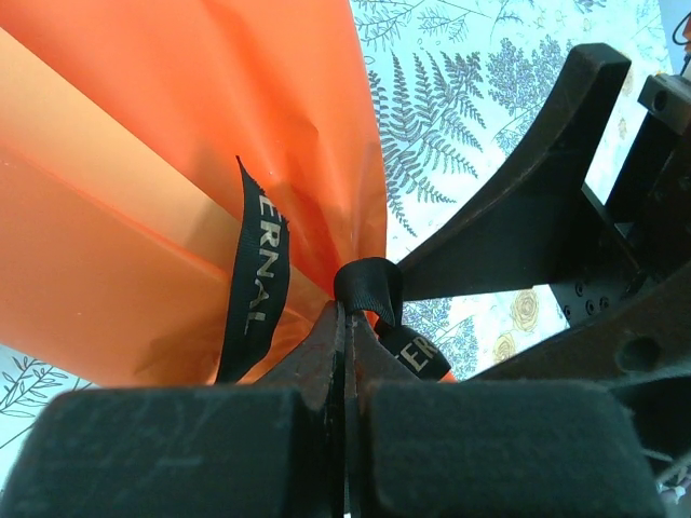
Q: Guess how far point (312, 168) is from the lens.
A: 0.161 m
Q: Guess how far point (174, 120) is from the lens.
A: 0.141 m
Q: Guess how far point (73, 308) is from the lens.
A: 0.119 m
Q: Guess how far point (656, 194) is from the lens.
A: 0.123 m
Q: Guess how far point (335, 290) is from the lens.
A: 0.147 m
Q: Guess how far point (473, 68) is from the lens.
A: 0.292 m
